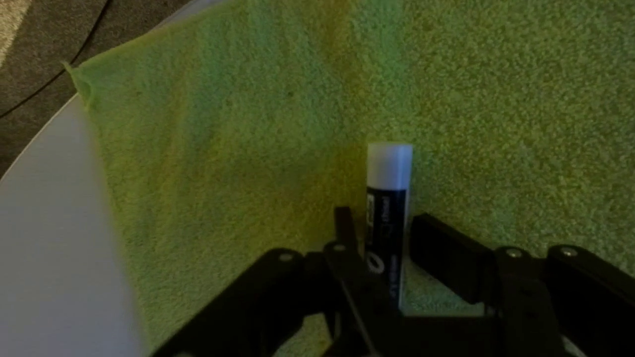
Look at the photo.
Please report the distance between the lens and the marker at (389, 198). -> 150 mm
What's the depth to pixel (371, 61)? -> 158 mm
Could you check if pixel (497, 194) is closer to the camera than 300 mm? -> yes
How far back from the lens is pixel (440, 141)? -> 153 mm
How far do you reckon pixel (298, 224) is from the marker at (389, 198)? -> 53 mm
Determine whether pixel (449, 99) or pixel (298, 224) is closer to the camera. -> pixel (449, 99)
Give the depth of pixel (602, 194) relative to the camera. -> 136 mm
